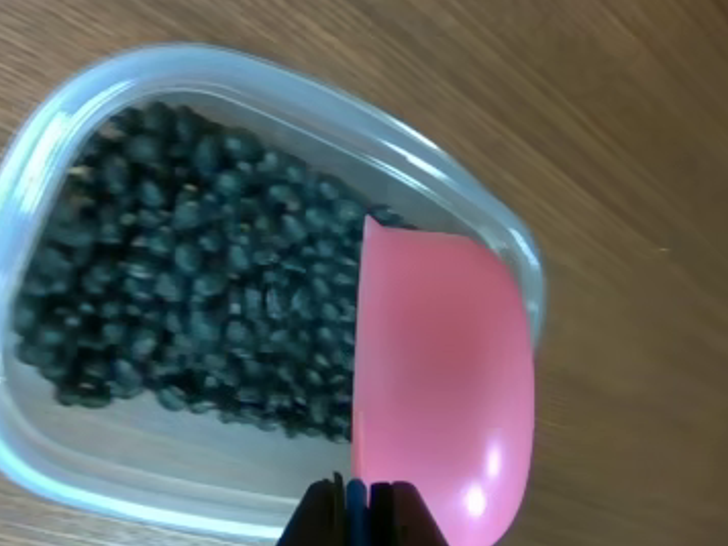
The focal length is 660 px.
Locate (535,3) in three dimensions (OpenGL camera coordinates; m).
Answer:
(0.073, 0.115, -0.280)

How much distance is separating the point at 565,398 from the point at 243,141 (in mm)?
237

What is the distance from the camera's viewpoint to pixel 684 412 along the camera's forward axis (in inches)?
15.96

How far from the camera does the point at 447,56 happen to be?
0.870 feet

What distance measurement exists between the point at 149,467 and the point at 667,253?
296 millimetres

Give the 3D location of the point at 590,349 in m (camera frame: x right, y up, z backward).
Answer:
(0.120, -0.040, -0.349)

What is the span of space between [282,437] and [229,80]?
0.127 metres

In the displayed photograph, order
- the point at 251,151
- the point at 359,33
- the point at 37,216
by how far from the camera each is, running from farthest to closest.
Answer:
the point at 359,33, the point at 251,151, the point at 37,216

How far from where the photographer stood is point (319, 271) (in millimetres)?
220

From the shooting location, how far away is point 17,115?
198 mm

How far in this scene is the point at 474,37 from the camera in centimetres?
26.9

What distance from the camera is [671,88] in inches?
13.10

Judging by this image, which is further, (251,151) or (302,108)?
(251,151)

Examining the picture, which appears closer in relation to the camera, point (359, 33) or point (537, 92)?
point (359, 33)

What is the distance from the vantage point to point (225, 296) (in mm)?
203

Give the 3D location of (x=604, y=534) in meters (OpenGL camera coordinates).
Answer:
(0.144, -0.157, -0.395)

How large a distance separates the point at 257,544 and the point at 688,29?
0.318m

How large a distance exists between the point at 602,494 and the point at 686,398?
0.080 metres

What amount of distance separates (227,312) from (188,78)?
0.079m

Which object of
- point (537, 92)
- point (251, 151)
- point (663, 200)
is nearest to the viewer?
point (251, 151)

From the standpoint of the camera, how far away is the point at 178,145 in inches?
7.05

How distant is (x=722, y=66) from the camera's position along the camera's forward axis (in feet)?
1.140
